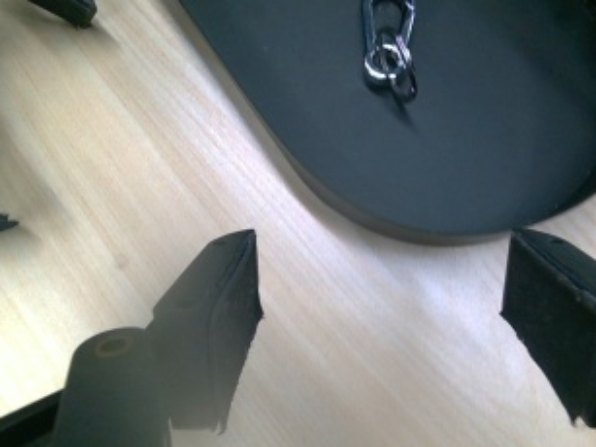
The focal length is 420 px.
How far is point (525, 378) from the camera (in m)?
0.159
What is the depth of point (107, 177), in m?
0.176
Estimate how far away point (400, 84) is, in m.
0.179
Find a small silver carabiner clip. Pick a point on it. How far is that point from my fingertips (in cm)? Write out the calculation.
Where the fingertips would meet: at (378, 257), depth: about 11.2 cm
Small silver carabiner clip: at (387, 63), depth: about 18.1 cm
Forward = object depth - fingertip depth = 18.1 - 11.2 = 6.9 cm
Right of the fingertips: about 0.9 cm
Down from the fingertips: about -7.9 cm
Distance = sqrt(forward^2 + right^2 + down^2) = sqrt(6.9^2 + 0.9^2 + (-7.9)^2) = 10.5 cm
